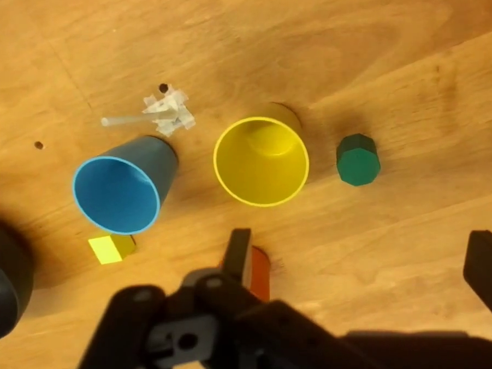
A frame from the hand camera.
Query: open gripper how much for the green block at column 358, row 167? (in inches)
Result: 1.5in
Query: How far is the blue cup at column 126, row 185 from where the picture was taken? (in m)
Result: 0.415m
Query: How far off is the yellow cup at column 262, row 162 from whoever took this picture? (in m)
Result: 0.390m
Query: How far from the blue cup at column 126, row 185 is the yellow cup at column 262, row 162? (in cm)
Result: 14.6cm
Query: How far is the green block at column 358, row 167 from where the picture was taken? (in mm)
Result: 362mm
